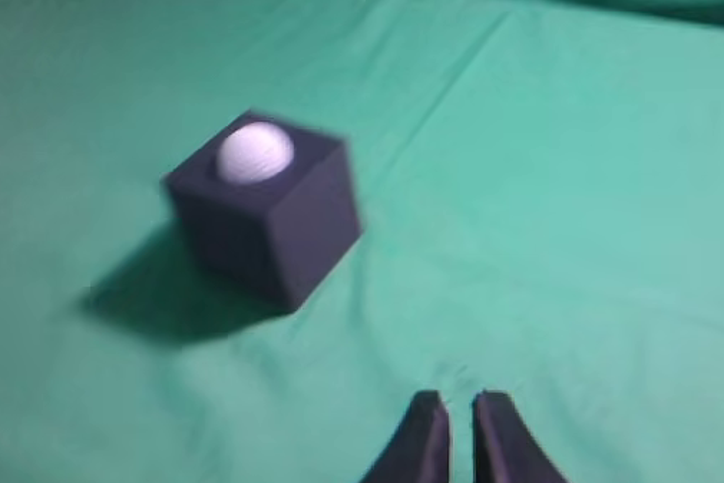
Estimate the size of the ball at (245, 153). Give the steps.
Actual span ≈ 4.3 cm
Endpoints: (218, 153), (293, 153)
Apparent span = 293 − 218 = 75 px
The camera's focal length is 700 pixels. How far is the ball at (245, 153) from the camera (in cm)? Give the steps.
Distance = focal length × actual span ÷ apparent span = 700 × 4.3 ÷ 75 = 40.1 cm
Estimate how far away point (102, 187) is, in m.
0.551
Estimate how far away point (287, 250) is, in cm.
41.4
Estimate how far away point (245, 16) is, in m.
0.742
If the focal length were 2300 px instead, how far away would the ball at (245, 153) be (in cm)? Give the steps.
Distance = focal length × actual span ÷ apparent span = 2300 × 4.3 ÷ 75 = 131.9 cm
